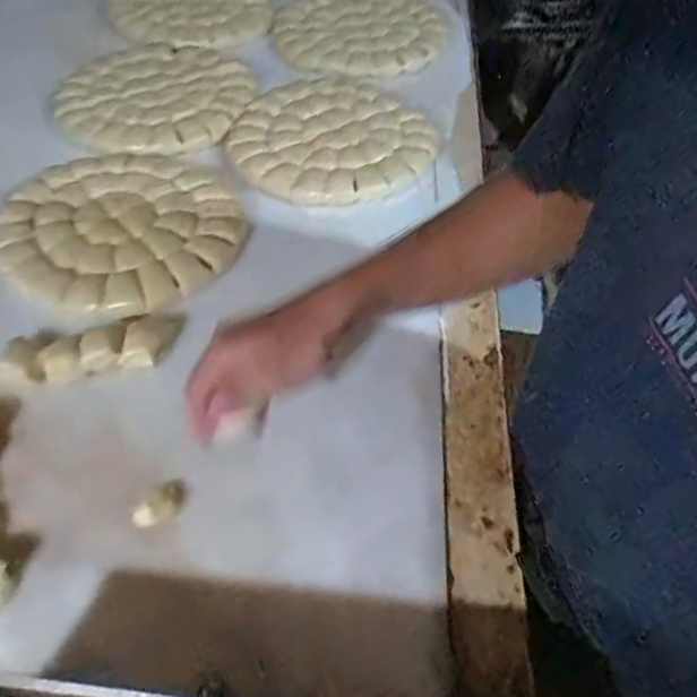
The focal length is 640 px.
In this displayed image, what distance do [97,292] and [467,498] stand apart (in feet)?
1.536

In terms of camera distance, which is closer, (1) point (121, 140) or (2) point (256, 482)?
(2) point (256, 482)

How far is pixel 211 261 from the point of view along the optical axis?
74.2 cm

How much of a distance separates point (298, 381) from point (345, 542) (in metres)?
0.184

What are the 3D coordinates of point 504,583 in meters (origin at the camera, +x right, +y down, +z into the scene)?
(0.129, 0.194, 0.526)

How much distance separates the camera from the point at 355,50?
1.072 meters

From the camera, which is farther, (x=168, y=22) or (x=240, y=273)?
(x=168, y=22)

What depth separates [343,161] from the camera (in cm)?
87.1

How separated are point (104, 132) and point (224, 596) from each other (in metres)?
0.701

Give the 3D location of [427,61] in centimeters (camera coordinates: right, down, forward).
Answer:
(12.9, -47.0, 104.3)

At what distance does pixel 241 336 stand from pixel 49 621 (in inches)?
11.39

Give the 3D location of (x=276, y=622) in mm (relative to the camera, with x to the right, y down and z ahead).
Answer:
(-56, 215, 500)

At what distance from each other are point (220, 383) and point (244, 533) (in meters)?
0.173

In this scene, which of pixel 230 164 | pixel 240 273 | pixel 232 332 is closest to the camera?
pixel 232 332

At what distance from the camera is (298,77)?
100.2 cm

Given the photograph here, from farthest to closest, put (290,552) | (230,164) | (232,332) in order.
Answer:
(230,164) → (290,552) → (232,332)

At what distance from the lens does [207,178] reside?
2.720 ft

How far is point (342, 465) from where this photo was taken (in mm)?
604

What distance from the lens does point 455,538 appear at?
0.554 metres

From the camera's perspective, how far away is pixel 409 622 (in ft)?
1.684

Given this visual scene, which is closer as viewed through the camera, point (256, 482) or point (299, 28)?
point (256, 482)

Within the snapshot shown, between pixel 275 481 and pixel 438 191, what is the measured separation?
0.490 meters

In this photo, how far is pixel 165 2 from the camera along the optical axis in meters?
1.154
